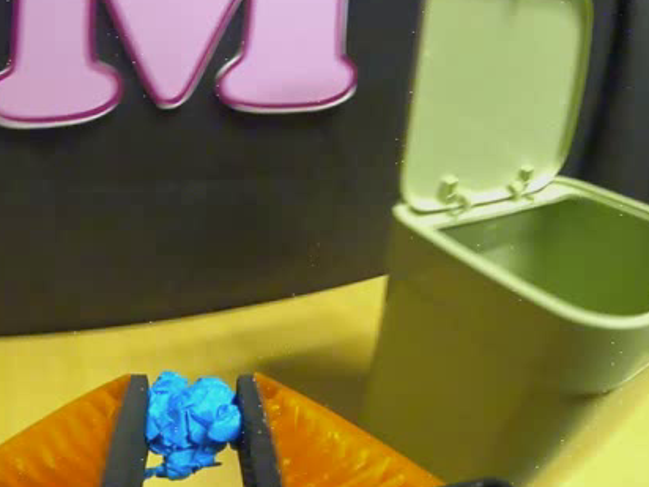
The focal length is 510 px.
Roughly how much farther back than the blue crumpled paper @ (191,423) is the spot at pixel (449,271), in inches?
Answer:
6.1
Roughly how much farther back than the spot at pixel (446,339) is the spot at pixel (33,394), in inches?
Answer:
6.2
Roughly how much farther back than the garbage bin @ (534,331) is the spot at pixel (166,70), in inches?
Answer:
6.5
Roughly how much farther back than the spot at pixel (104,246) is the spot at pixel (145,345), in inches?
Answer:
3.6
